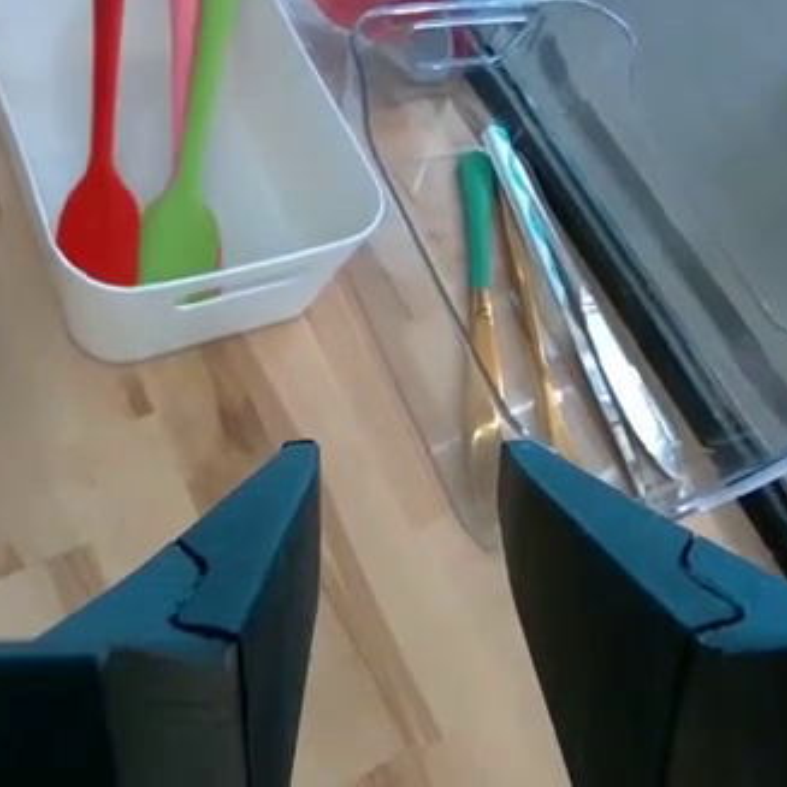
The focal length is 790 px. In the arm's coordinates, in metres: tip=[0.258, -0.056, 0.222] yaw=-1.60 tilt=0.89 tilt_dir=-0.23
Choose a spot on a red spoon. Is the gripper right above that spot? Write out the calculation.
Red spoon: at (102, 212)
Spot straight below the gripper: (231, 672)
Error right in the image ≈ -0.077 m
Error up in the image ≈ 0.185 m
Image right, in the arm's axes = (cos(yaw), sin(yaw)) = (cos(-1.60), sin(-1.60)) = (-0.029, -1.000)
Image up, in the arm's axes = (-sin(yaw), cos(yaw)) = (1.000, -0.029)
Move = error right · image right + error up · image up = -0.077 · (-0.029, -1.000) + 0.185 · (1.000, -0.029) = (0.187, 0.072) m
New position = tip + move = (0.258, -0.056) + (0.187, 0.072) = (0.445, 0.016) m
Distance to move = √(0.187² + 0.072²) = 0.200 m
Lined up (within 0.02 m)? 0.200 ≥ 0.02, so no
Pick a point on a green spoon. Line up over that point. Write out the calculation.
Green spoon: at (181, 241)
Spot straight below the gripper: (231, 672)
Error right in the image ≈ -0.041 m
Error up in the image ≈ 0.179 m
Image right, in the arm's axes = (cos(yaw), sin(yaw)) = (cos(-1.60), sin(-1.60)) = (-0.029, -1.000)
Image up, in the arm's axes = (-sin(yaw), cos(yaw)) = (1.000, -0.029)
Move = error right · image right + error up · image up = -0.041 · (-0.029, -1.000) + 0.179 · (1.000, -0.029) = (0.180, 0.036) m
New position = tip + move = (0.258, -0.056) + (0.180, 0.036) = (0.438, -0.020) m
Distance to move = √(0.180² + 0.036²) = 0.184 m
Already lined up (within 0.02 m)? 0.184 ≥ 0.02, so no
